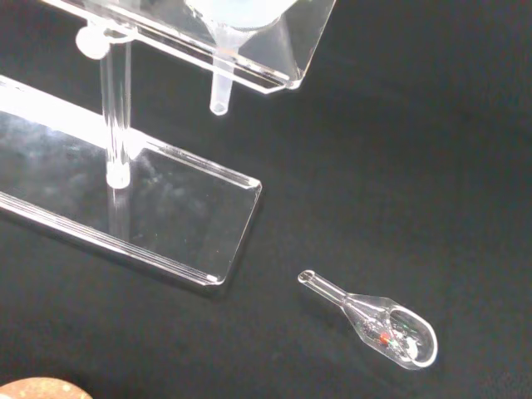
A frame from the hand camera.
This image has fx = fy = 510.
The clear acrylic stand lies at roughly 37 cm from the camera.
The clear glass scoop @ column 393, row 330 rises 2 cm from the table.
